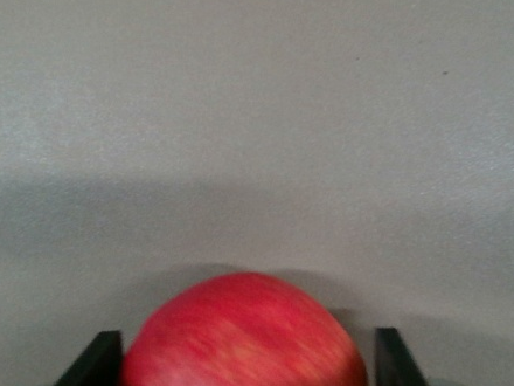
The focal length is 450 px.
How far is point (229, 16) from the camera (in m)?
0.18
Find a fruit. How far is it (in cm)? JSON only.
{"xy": [242, 366], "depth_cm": 12.0}
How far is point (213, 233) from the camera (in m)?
0.18
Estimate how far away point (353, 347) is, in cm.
13.9
